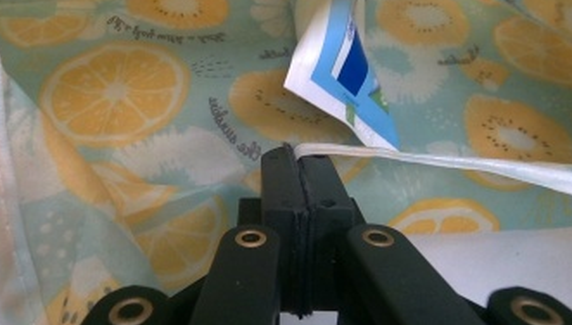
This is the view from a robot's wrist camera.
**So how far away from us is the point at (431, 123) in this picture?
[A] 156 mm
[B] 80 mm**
[A]

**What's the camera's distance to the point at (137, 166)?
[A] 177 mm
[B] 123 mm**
[B]

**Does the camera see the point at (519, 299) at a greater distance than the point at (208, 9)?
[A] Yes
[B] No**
[B]

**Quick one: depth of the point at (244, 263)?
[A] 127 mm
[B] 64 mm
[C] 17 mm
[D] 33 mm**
[B]

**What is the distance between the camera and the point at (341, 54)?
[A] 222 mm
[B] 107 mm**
[B]

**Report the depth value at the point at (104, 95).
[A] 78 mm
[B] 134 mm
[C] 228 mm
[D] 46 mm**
[B]

